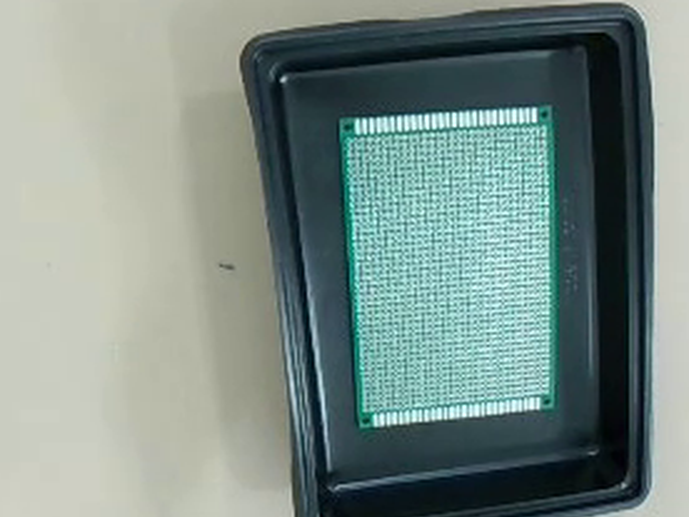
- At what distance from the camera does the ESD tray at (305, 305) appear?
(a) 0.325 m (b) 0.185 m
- a
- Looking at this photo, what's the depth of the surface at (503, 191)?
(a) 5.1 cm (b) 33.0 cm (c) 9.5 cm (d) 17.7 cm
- b
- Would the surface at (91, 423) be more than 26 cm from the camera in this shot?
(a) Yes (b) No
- a
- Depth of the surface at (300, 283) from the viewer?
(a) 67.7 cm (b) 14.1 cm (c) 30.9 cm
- c
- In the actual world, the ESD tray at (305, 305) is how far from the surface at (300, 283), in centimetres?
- 1.8 cm
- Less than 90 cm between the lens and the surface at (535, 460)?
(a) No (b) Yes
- b
